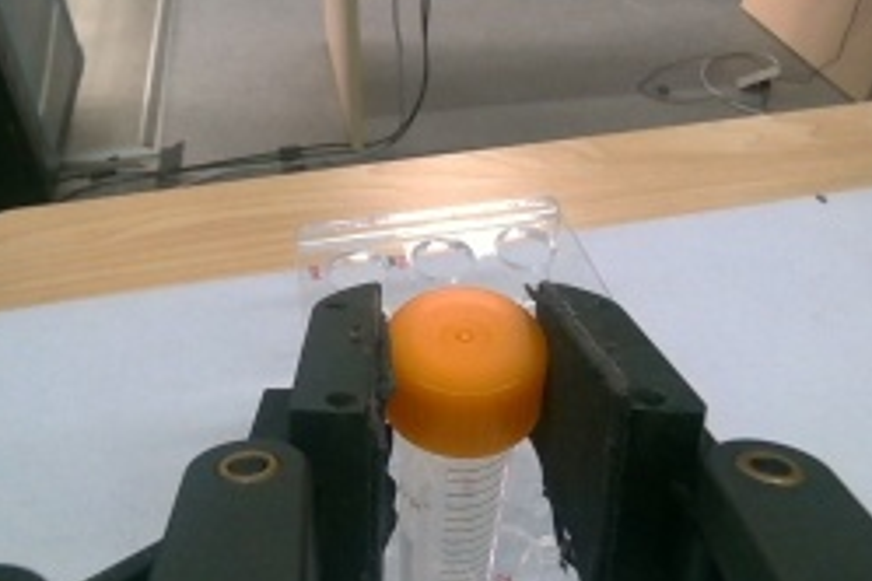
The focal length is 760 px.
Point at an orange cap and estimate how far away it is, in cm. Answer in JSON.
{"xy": [467, 337], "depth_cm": 9.7}
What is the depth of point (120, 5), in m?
2.23
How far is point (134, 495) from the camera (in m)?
0.24
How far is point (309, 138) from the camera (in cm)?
165.0
